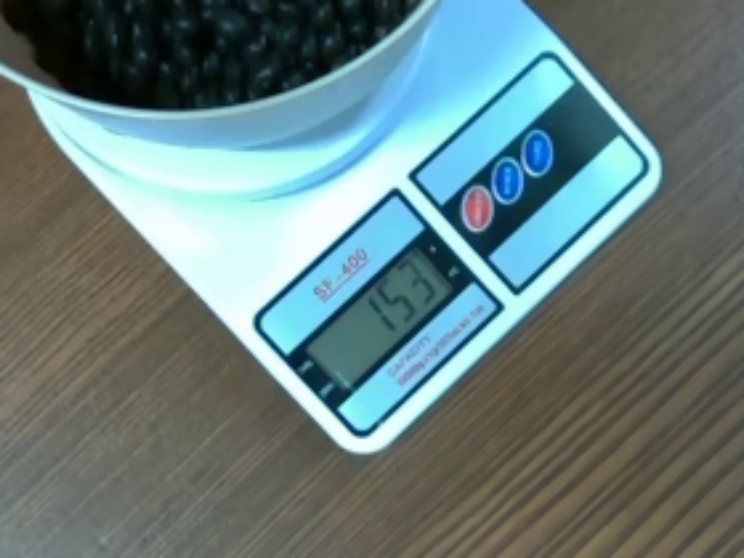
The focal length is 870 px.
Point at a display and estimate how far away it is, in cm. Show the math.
Location: (407, 296)
Endpoints: (325, 371), (435, 267)
Span in the image = √((435 − 325)² + (371 − 267)²) = 151 px
Physical span ≈ 5.2 cm
Depth = focal length × physical span / span in the image = 870 × 5.2 / 151 = 30.0 cm
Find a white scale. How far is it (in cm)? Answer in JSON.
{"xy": [373, 243], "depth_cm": 29.2}
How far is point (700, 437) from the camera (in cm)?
31.2
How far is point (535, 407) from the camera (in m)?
0.312
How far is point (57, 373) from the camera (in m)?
0.308
